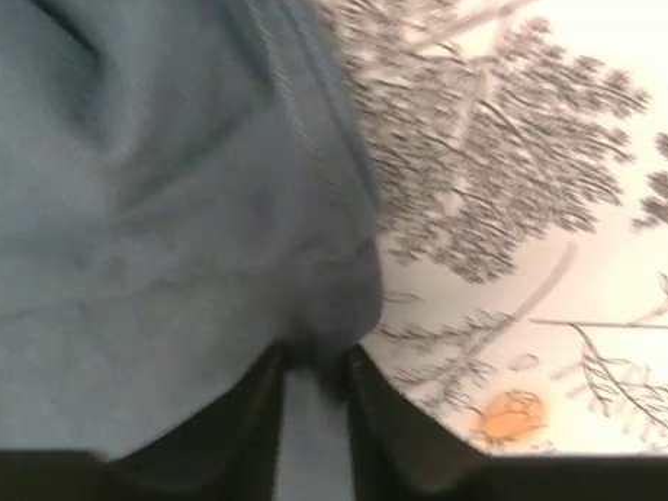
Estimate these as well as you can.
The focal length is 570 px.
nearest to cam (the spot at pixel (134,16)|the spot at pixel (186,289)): spot at pixel (134,16)
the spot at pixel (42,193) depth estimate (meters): 0.126
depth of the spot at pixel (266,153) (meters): 0.121
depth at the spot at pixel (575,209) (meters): 0.127
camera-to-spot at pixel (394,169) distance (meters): 0.124
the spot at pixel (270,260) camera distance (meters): 0.133
